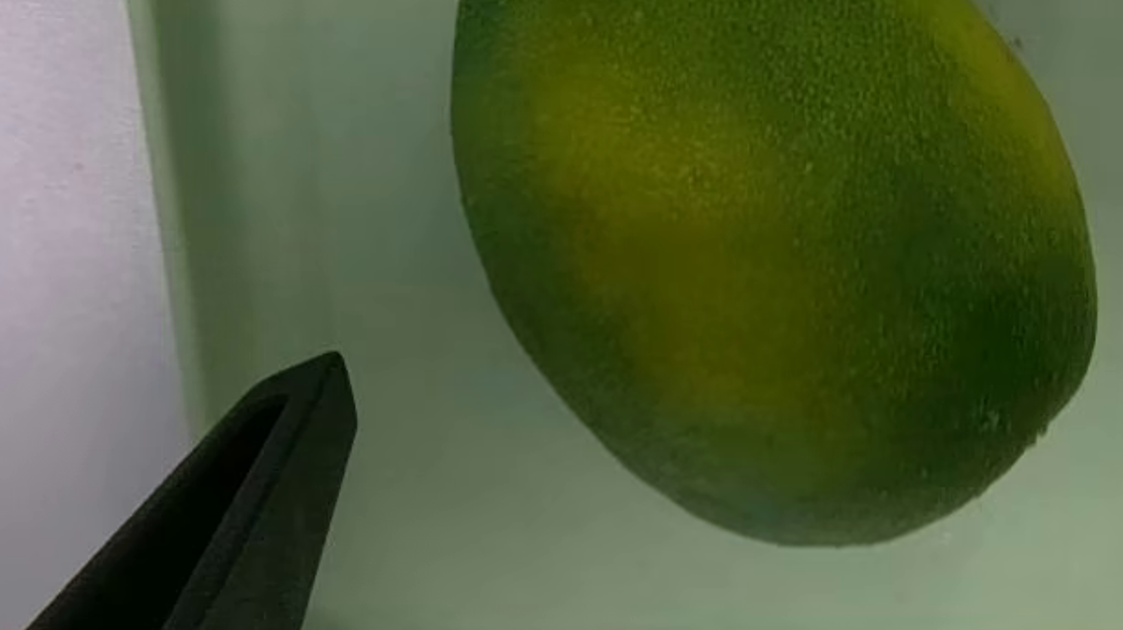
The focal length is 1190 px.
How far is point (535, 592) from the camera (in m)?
0.199
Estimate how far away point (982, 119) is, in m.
0.121
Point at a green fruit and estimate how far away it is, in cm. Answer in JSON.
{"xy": [774, 193], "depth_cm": 11.4}
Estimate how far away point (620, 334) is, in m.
0.123
